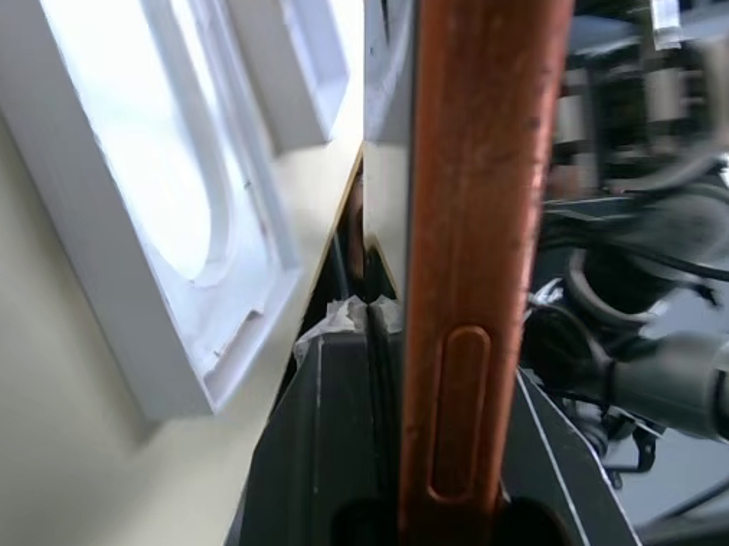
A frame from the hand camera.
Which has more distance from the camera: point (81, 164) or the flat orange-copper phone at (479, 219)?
point (81, 164)
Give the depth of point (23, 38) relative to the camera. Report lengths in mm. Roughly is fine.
roughly 122 mm
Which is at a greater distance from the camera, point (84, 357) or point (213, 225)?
point (213, 225)
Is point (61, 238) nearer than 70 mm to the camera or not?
no
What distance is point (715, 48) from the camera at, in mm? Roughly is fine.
roughly 222 mm
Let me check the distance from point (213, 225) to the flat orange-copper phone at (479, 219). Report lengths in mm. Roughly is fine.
roughly 169 mm
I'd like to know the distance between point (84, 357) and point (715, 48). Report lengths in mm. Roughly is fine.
roughly 246 mm
